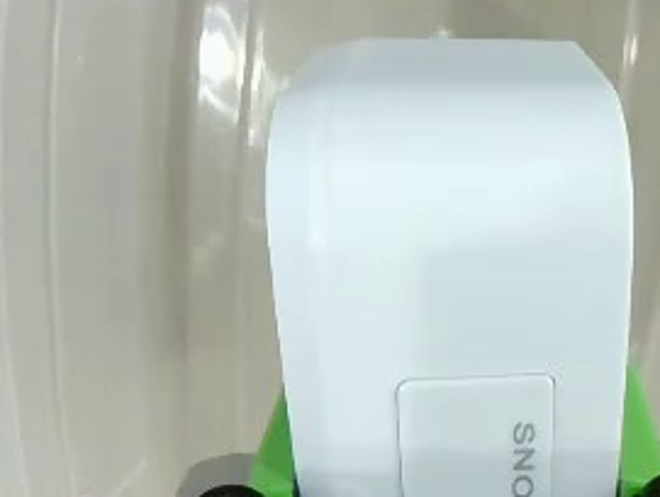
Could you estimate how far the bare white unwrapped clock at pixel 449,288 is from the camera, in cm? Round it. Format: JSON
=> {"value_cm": 11}
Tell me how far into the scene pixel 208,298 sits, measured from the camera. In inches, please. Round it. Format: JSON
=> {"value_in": 12}
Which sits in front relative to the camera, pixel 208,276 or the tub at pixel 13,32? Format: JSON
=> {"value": "tub at pixel 13,32"}
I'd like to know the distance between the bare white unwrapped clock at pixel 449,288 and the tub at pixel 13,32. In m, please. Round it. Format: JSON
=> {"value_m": 0.13}
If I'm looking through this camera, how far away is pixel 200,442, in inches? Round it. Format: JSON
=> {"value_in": 13}
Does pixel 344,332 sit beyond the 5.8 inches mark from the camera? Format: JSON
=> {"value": false}
